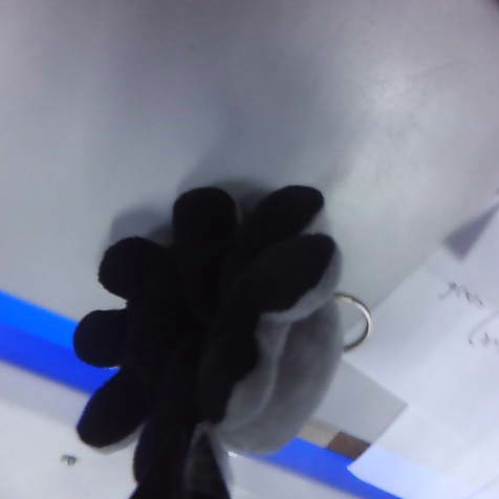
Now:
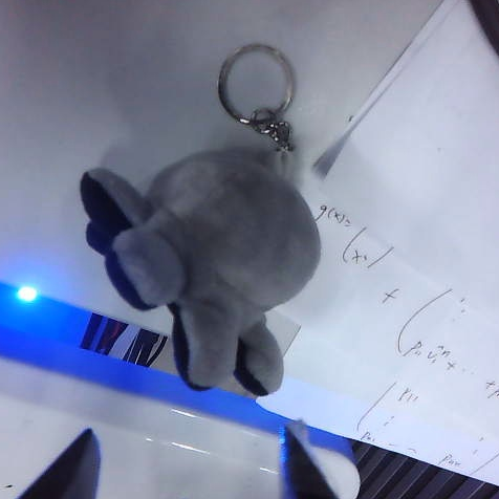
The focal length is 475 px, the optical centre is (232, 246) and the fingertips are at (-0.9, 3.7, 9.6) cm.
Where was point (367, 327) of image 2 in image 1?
[486, 412]
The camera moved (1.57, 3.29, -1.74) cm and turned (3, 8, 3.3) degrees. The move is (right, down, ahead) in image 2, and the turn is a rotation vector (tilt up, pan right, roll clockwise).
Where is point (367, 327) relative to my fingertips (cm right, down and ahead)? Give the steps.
Match in image 1: (486, 412)
Lens distortion: small
With the camera's turn undone = (486, 412) rotated by (-3, -8, -3.3) degrees = (419, 416)
Parallax in y = 416 - 327 = 89 px
Pixels from centre = 416 - 246 = 170 px
Depth = (focal length * move down - pixels from centre * move ahead) / parallax = (475 * 3.29 - 170 * (-1.74)) / 89 = (1562.75 - (-295.8)) / 89 = 1858.55 / 89 = 20.9 cm
Right of the camera = (x - centre x) * depth / focal length = (367 - 232) * 20.9 / 475 = 5.9 cm
Down from the camera = (y - centre y) * depth / focal length = (327 - 246) * 20.9 / 475 = 3.6 cm
From the fingertips = (right, down, depth) - fingertips = (5.9, 3.6, 20.9) - (-0.9, 3.7, 9.6) = (6.8, -0.1, 11.3) cm
Would the fingertips close on that exact spot? no
